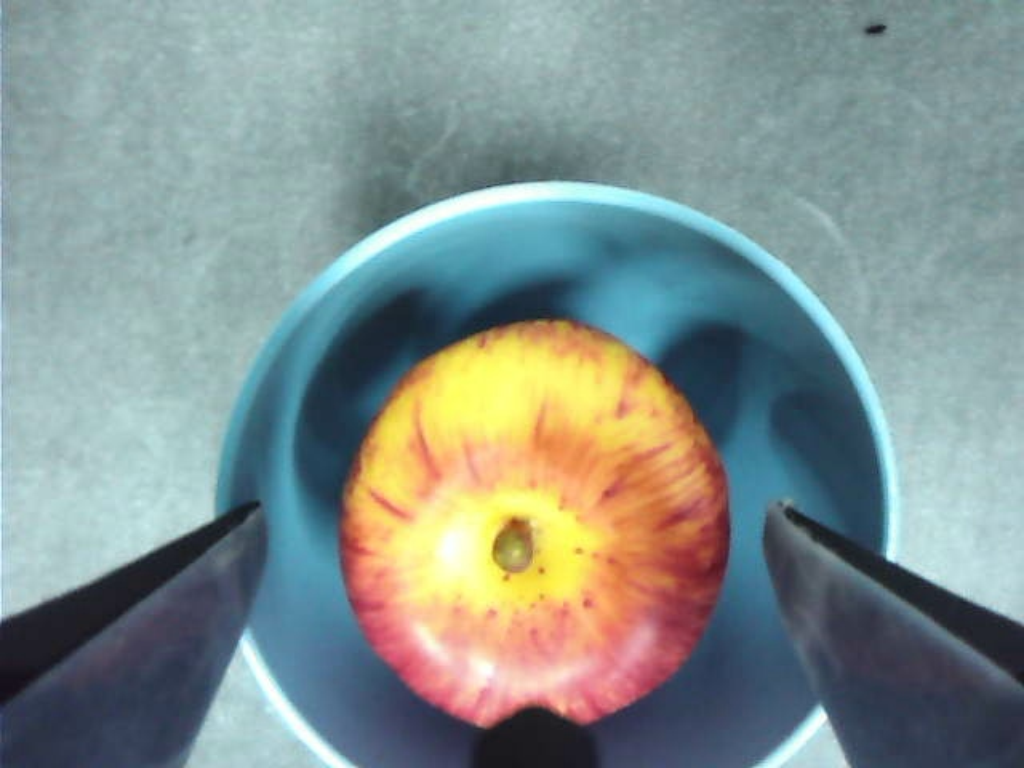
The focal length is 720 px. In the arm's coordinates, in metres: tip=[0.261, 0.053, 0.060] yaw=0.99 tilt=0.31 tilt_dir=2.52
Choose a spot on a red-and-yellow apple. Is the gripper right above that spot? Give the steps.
Red-and-yellow apple: at (536, 546)
Going straight down, the gripper lands at: (524, 520)
Gap right in the picture ~ 0.002 m
Gap up in the picture ~ -0.002 m
Picture right, in the arm's axes = (cos(yaw), sin(yaw)) = (cos(0.99), sin(0.99)) = (0.549, 0.836)
Picture up, in the arm's axes = (-sin(yaw), cos(yaw)) = (-0.836, 0.549)
Move = gap right * picture right + gap up * picture up = 0.002 * (0.549, 0.836) + (-0.002) * (-0.836, 0.549) = (0.003, 0.001) m
New position = tip + move = (0.261, 0.053) + (0.003, 0.001) = (0.264, 0.054) m
Length of the move = sqrt(0.003**2 + 0.001**2) = 0.003 m
Lined up (within 0.02 m)? 0.003 < 0.02, so yes
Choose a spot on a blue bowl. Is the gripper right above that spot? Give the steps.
Blue bowl: at (768, 402)
Going straight down, the gripper lands at: (524, 520)
Gap right in the picture ~ 0.053 m
Gap up in the picture ~ 0.021 m
Picture right, in the arm's axes = (cos(yaw), sin(yaw)) = (cos(0.99), sin(0.99)) = (0.549, 0.836)
Picture up, in the arm's axes = (-sin(yaw), cos(yaw)) = (-0.836, 0.549)
Move = gap right * picture right + gap up * picture up = 0.053 * (0.549, 0.836) + 0.021 * (-0.836, 0.549) = (0.012, 0.056) m
New position = tip + move = (0.261, 0.053) + (0.012, 0.056) = (0.273, 0.109) m
Length of the move = sqrt(0.012**2 + 0.056**2) = 0.057 m
Lined up (within 0.02 m)? 0.057 >= 0.02, so no
